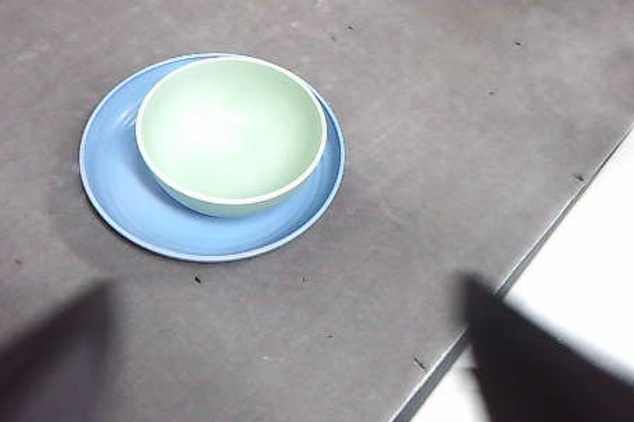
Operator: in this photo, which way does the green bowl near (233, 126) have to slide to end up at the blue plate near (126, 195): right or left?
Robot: Left
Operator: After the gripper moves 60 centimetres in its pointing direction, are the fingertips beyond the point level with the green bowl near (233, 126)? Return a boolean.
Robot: True
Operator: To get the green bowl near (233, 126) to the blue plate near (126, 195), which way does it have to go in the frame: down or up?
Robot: Down
